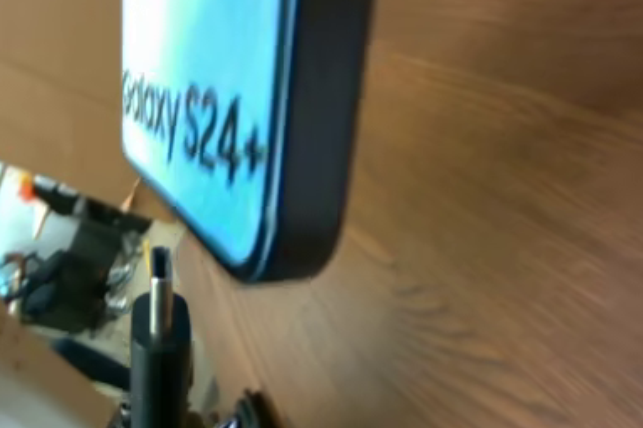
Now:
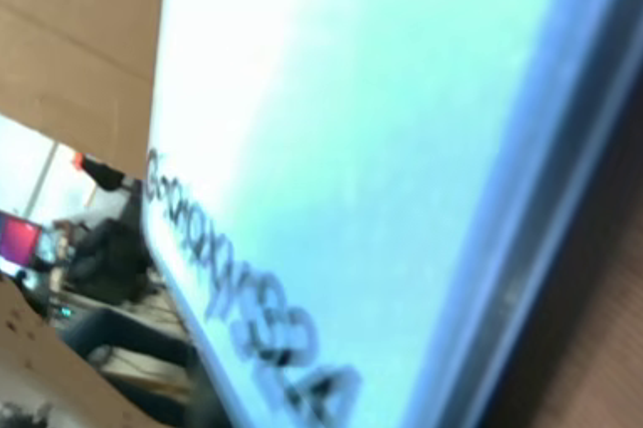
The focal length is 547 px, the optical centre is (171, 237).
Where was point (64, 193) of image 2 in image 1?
[13, 226]
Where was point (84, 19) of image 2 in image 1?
[27, 43]
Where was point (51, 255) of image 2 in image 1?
[4, 289]
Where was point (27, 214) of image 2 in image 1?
out of view
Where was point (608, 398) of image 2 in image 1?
[549, 337]
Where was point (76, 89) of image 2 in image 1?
[24, 113]
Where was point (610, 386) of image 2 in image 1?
[549, 327]
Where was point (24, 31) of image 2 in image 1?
out of view
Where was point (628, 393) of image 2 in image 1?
[565, 330]
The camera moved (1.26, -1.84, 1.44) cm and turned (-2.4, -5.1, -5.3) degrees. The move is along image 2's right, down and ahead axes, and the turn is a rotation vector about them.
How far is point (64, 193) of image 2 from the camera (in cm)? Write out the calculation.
In image 1: (13, 226)
Lens distortion: small
Without the rotation = (13, 226) rotated by (2.4, 5.1, 5.3) degrees = (67, 191)
Shift in x = 67 - 64 = 3 px, too small to triangulate
Depth ~ 374.0 cm
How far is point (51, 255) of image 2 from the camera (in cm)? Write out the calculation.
In image 1: (4, 289)
Lens distortion: small
Without the rotation = (4, 289) rotated by (2.4, 5.1, 5.3) degrees = (53, 252)
Shift in y = 252 - 255 = -3 px, too small to triangulate
Depth ~ 270.9 cm
